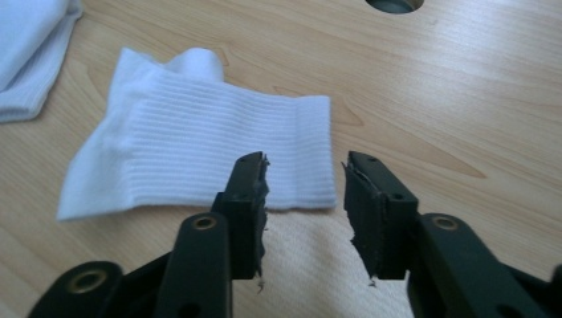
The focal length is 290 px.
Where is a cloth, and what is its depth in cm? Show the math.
Position in the image: (186, 122)
Endpoints: (92, 134), (329, 123)
Apparent size = √((329 − 92)² + (134 − 123)²) = 237 px
Actual size ≈ 12.1 cm
Distance from the camera = focal length × actual size ÷ apparent size = 290 × 12.1 ÷ 237 = 14.8 cm
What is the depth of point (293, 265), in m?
0.14
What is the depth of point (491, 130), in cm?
17.3
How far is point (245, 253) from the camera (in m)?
0.08
